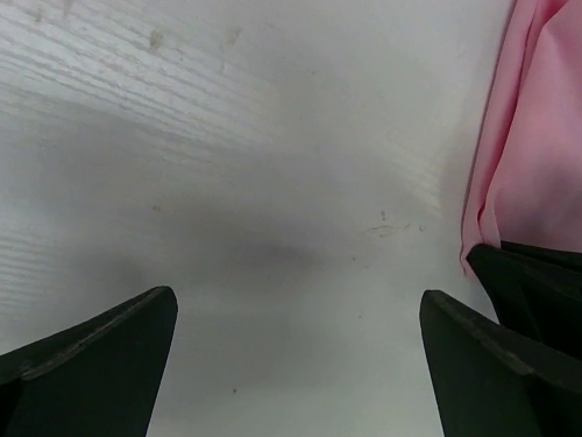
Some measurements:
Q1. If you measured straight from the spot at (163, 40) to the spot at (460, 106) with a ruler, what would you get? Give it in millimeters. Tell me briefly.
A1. It comes to 144 millimeters.

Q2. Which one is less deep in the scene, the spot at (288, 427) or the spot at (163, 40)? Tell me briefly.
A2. I'd say the spot at (163, 40).

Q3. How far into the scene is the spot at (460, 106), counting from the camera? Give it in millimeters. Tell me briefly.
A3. The depth is 229 millimeters.

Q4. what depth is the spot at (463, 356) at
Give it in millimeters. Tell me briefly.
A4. 103 millimeters.

